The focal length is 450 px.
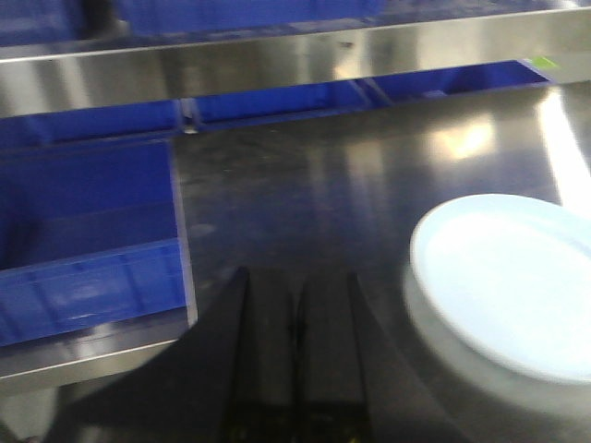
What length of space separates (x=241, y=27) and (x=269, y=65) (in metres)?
0.079

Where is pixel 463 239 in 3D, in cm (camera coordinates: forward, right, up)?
(40.8, 15.9, -3.4)

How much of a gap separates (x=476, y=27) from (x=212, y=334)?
58.0 cm

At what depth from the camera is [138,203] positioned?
105.6 centimetres

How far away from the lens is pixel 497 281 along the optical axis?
0.371 meters

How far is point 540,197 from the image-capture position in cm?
46.0

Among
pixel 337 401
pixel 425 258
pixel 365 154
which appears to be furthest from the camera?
pixel 365 154

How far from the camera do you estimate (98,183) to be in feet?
3.266

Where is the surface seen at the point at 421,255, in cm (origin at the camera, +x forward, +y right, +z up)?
(37.9, 11.4, -4.5)

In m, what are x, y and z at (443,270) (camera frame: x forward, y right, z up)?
(0.378, 0.132, -0.058)

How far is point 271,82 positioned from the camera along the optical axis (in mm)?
532

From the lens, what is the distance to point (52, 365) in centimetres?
73.5

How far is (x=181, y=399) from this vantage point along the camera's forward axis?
0.216ft

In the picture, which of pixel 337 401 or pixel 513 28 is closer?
pixel 337 401

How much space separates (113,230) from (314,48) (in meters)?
0.702

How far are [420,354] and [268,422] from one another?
0.268 metres

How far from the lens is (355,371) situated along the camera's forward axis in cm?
7.9

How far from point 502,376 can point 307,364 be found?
0.277m

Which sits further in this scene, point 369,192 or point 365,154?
point 365,154

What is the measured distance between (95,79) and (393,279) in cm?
36.4

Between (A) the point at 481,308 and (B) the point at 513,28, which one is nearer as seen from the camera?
(A) the point at 481,308

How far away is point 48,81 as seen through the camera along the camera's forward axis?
47.3 cm

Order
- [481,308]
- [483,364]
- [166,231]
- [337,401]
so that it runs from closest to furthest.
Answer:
[337,401], [483,364], [481,308], [166,231]
